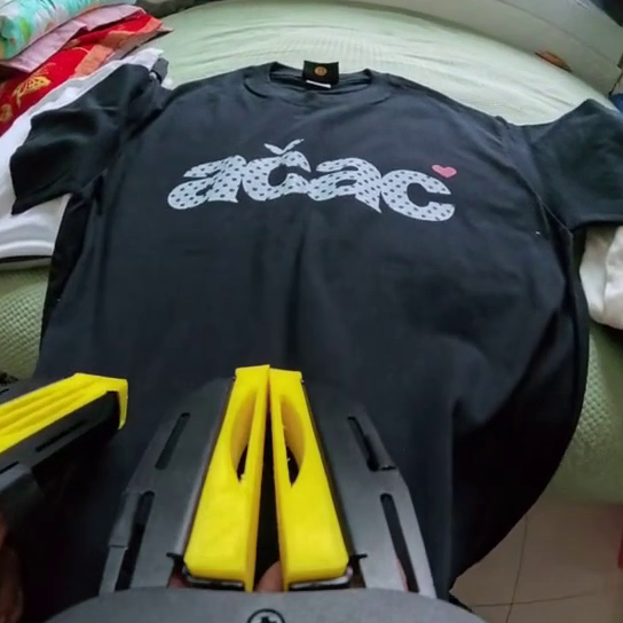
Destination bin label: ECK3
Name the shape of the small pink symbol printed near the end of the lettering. Heart
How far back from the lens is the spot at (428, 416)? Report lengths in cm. ~19.0 centimeters
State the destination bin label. The destination bin label is ECK3.
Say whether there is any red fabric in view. Yes, at the upper left.
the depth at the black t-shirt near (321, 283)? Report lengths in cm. ~24.7 centimeters
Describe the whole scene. A dark short-sleeved garment with patterned lettering on its front is spread out on a pale green surface. Folded fabrics, including red and white ones, lie nearby, and part of a tiled floor shows at the lower right. Black and yellow gripper parts reach in from the bottom and left edges.
